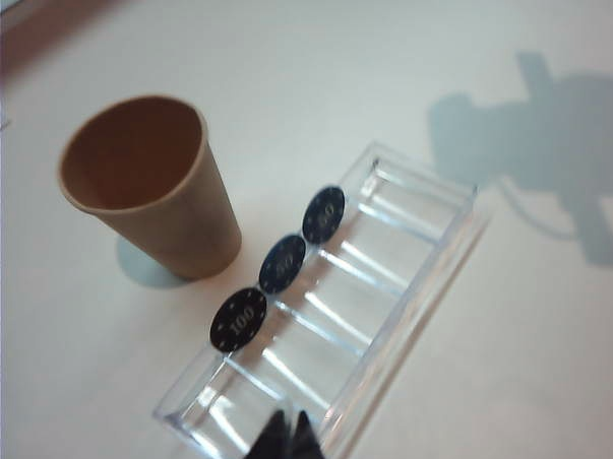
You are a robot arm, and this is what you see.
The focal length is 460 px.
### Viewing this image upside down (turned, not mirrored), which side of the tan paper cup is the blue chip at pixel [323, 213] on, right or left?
Left

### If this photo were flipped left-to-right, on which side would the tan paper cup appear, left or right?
Right

